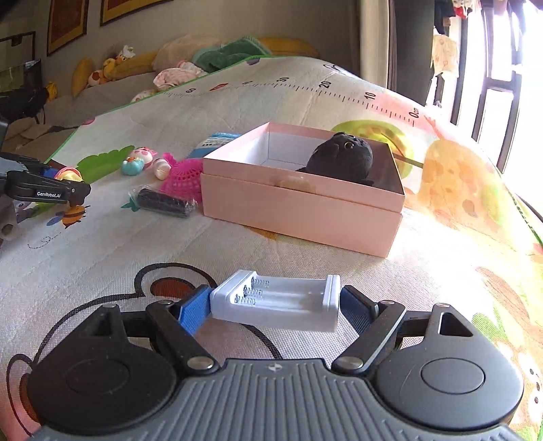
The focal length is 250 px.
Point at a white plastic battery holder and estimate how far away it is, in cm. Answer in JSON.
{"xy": [277, 302], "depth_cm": 12.3}
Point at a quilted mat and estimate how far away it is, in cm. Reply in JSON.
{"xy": [112, 244], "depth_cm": 22.3}
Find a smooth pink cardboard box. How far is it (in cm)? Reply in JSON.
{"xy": [302, 207], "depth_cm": 22.8}
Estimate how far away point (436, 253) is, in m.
0.244
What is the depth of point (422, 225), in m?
0.288
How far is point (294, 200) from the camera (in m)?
0.227
